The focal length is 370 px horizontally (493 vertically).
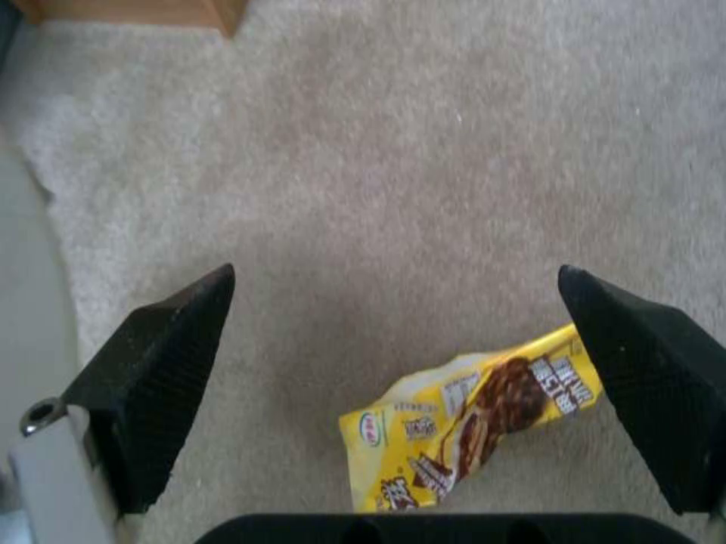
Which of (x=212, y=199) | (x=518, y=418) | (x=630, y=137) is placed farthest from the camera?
(x=212, y=199)

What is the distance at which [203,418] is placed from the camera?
13.04 inches

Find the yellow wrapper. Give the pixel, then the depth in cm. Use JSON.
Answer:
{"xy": [468, 424], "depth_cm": 25.8}

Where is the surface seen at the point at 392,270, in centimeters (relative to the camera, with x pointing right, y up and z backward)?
(2.6, 0.2, -33.2)

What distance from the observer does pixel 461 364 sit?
278mm

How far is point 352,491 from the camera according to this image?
266 mm

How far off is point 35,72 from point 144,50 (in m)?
0.198

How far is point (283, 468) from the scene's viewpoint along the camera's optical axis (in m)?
0.304

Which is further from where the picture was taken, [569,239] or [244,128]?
[244,128]

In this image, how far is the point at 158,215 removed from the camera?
0.423 meters

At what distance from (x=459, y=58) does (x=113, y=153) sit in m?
0.437

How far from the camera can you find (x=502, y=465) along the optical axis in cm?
26.7

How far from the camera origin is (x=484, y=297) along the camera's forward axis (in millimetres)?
304

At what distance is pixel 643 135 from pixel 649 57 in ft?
0.211

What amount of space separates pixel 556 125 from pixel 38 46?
75.2cm

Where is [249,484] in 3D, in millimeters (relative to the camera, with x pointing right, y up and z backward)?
(-95, -132, -306)

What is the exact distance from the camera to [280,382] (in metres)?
0.327

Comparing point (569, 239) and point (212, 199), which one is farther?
point (212, 199)
